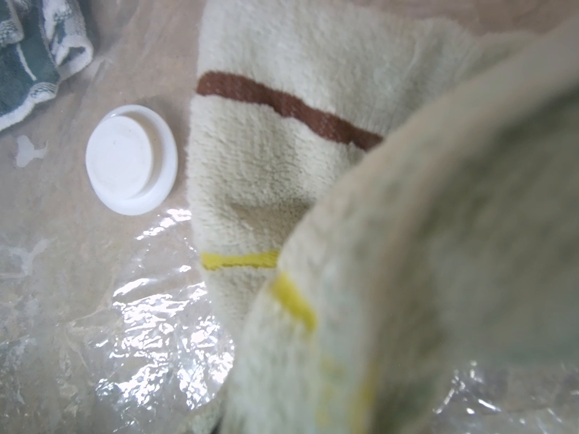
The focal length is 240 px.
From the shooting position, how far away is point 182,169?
128 millimetres

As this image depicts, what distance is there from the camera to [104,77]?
14.2 centimetres

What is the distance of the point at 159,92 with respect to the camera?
13.1 cm

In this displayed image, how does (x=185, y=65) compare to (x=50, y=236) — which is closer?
(x=185, y=65)

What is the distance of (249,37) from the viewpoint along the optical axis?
95 millimetres

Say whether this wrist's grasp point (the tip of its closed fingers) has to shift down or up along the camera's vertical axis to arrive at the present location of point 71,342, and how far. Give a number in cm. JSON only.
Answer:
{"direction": "down", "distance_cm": 2.0}

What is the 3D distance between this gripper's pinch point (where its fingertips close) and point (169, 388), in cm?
8.8

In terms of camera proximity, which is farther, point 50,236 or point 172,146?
point 50,236

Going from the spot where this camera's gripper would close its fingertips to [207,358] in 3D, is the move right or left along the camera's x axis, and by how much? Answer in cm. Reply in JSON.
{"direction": "left", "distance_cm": 4.8}

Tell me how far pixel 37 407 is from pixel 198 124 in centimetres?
19.9

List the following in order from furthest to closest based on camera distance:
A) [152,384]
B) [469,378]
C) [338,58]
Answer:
1. [152,384]
2. [469,378]
3. [338,58]

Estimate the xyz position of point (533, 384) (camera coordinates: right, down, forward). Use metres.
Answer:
(0.116, 0.074, 0.109)

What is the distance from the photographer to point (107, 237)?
144 mm

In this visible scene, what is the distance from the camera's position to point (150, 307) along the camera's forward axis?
137 mm

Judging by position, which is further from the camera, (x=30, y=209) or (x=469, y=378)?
(x=30, y=209)

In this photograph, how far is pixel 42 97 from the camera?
0.507 feet

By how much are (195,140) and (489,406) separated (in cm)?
17.8

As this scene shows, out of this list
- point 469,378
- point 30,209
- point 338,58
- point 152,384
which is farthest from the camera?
point 30,209

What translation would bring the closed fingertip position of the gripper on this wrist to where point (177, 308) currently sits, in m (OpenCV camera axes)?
(-0.064, -0.005, 0.037)

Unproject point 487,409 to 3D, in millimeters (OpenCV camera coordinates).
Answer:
(95, 86, 112)

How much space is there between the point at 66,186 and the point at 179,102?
0.089m

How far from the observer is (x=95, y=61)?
0.143 m

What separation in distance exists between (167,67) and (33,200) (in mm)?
117

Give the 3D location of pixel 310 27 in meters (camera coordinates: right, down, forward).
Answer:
(0.008, -0.066, 0.090)

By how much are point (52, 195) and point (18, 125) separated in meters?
0.049

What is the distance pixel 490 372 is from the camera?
0.372 ft

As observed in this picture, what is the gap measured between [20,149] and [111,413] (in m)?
0.160
